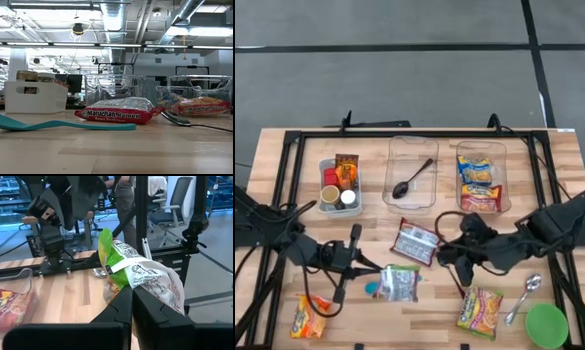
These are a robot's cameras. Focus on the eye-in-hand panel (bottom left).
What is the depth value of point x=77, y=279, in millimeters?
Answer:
604 mm.
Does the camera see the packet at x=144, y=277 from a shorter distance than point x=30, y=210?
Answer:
Yes.
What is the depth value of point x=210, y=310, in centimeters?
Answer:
152.8 cm.
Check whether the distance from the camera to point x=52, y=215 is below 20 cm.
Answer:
No.
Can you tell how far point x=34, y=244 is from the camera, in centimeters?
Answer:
235.7 cm.
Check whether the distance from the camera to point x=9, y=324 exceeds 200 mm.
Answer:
Yes.
